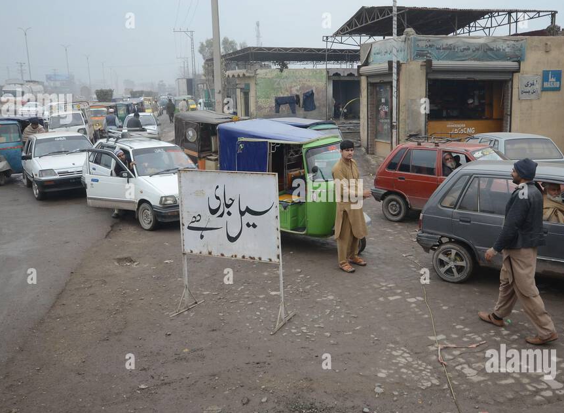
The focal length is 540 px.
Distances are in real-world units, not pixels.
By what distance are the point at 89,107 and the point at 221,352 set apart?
3340 centimetres

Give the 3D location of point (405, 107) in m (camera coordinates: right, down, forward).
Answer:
(4.44, -3.55, 19.07)

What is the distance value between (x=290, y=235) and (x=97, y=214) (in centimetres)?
565

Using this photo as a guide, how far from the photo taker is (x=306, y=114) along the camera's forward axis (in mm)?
36847

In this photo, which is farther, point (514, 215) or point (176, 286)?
point (176, 286)

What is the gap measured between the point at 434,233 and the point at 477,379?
3.03 meters

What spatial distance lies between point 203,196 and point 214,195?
0.56 feet

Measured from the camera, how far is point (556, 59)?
18950 millimetres

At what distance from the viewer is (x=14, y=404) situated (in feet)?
16.6

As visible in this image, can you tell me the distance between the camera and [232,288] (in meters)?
7.95

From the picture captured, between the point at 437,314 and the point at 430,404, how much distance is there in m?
2.07

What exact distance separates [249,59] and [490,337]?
41.0m

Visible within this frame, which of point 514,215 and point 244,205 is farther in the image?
point 244,205

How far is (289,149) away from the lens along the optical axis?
34.5 feet

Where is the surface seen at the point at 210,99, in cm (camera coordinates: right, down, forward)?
(-614, -925, 4784)

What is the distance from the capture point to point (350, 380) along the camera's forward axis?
508 centimetres

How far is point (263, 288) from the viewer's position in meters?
7.84

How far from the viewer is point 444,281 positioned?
7.70 metres

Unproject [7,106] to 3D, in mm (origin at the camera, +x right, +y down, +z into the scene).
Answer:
(-13685, -4985, 28417)

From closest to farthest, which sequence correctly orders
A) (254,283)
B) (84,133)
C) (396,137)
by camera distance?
(254,283) < (396,137) < (84,133)

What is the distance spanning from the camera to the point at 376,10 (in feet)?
78.9

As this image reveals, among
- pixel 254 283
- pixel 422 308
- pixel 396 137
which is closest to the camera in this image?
pixel 422 308

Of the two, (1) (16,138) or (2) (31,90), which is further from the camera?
(2) (31,90)
